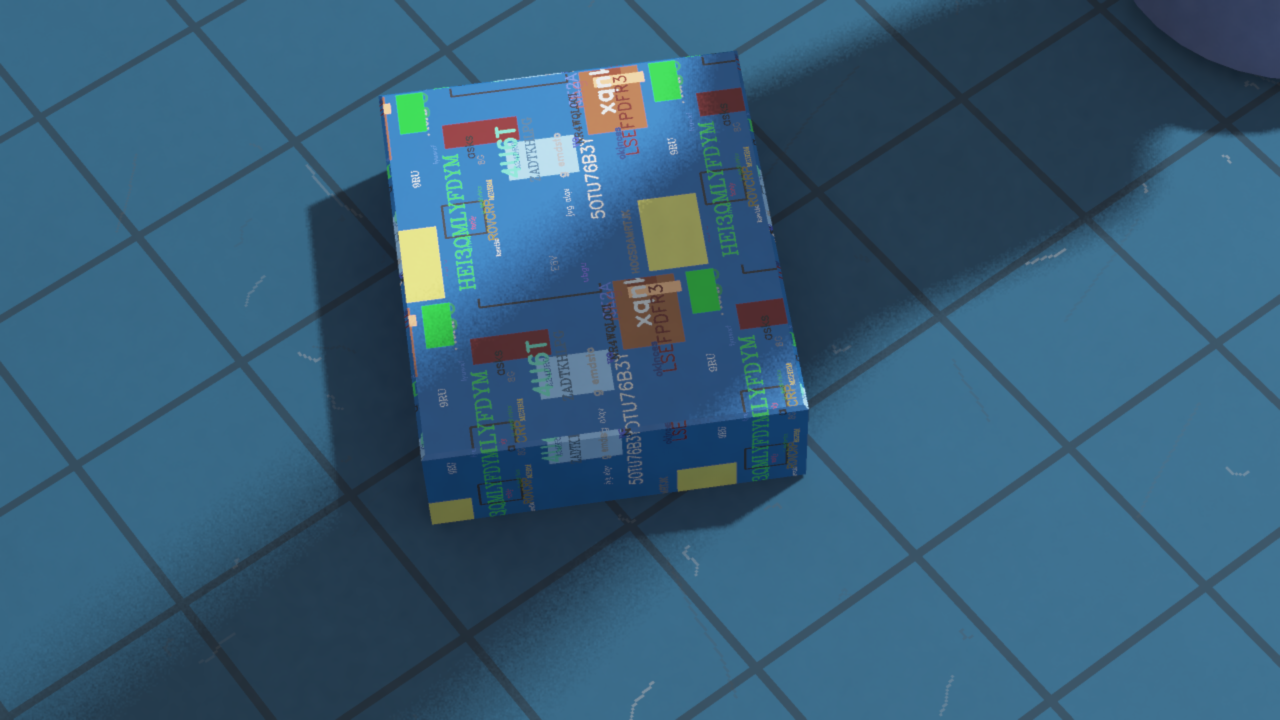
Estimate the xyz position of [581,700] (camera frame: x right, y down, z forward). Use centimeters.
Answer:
(-1.1, 6.5, 58.4)

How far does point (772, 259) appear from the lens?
1.985 ft

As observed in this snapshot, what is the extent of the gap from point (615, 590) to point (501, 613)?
0.89 inches

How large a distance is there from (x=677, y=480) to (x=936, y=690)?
66 mm

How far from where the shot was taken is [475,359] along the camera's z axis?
0.594 m

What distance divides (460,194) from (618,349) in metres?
0.049

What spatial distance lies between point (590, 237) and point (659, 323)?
2.5 cm

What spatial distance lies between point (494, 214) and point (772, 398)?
0.070 metres

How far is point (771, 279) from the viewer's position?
0.603 m

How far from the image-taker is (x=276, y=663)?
23.21 inches

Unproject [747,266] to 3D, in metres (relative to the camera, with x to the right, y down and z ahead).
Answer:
(0.021, -0.018, 0.604)

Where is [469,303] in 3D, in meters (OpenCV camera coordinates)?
(-0.034, -0.011, 0.601)

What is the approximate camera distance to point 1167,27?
0.659 m

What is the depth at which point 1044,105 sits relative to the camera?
656 millimetres

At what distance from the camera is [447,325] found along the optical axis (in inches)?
23.57

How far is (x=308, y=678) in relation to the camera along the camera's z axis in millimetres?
588

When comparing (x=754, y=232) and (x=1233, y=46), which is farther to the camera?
(x=1233, y=46)

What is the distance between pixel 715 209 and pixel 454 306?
0.184ft

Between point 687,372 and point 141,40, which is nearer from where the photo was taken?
point 687,372

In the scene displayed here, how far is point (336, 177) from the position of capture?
2.136 ft
